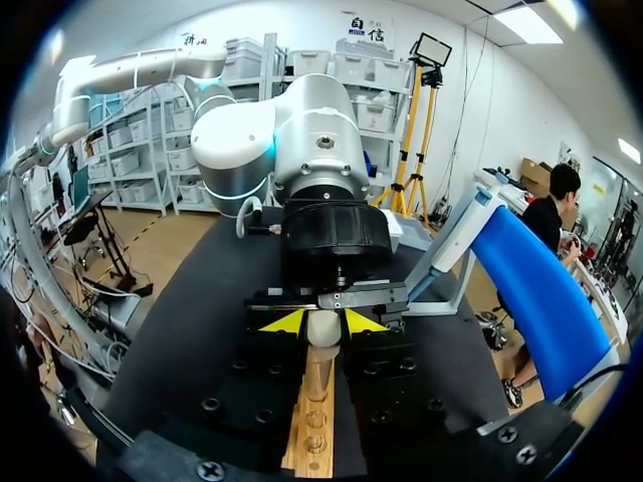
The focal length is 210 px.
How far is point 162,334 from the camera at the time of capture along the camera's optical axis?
0.891 ft

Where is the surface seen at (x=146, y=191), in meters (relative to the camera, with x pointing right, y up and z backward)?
(-2.377, 0.578, -2.010)

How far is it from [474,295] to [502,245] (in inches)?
66.46

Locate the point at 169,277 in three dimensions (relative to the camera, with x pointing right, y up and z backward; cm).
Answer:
(-122.3, -33.4, -130.2)

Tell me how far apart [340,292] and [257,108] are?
0.219 meters

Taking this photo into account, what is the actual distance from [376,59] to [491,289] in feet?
7.200

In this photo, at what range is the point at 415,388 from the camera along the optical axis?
0.194 feet

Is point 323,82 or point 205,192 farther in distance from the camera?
point 205,192

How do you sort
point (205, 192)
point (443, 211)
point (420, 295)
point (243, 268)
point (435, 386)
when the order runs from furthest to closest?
1. point (443, 211)
2. point (205, 192)
3. point (243, 268)
4. point (420, 295)
5. point (435, 386)

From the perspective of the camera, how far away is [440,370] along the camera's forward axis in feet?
0.877

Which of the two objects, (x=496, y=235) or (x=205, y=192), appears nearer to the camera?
(x=496, y=235)

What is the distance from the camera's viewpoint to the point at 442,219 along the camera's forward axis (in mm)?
2376

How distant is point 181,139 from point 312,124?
2767mm

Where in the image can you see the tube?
(318, 382)

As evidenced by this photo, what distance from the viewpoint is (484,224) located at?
0.651 ft

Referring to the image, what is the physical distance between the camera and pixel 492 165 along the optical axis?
2035mm

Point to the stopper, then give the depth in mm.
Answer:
(324,328), 119 mm

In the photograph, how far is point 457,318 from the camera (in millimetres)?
356

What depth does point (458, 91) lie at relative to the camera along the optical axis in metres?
1.626
